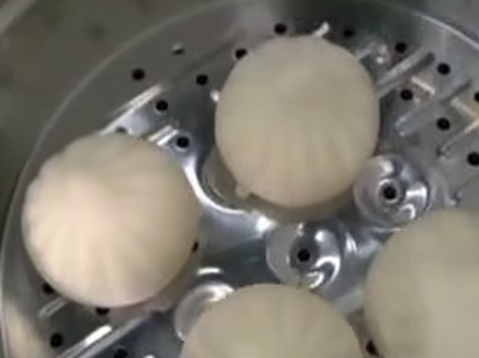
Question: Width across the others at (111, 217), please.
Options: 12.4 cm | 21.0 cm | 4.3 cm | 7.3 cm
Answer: 7.3 cm

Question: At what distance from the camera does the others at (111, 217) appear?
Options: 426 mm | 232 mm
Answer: 232 mm

